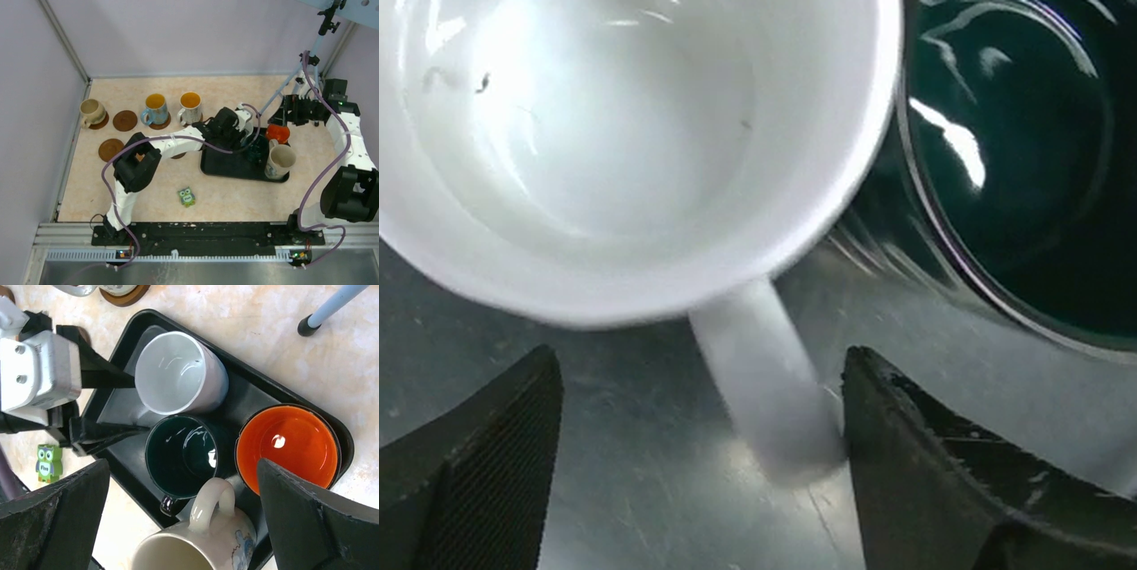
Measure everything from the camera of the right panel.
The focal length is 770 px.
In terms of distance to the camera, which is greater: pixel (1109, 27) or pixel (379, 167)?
pixel (1109, 27)
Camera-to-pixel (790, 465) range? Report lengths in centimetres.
13.2 cm
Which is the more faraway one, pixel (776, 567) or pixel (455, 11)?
pixel (776, 567)
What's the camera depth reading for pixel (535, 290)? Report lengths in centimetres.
11.0 cm
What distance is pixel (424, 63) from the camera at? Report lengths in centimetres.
12.0 cm
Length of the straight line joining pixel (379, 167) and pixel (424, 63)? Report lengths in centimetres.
2.3 cm
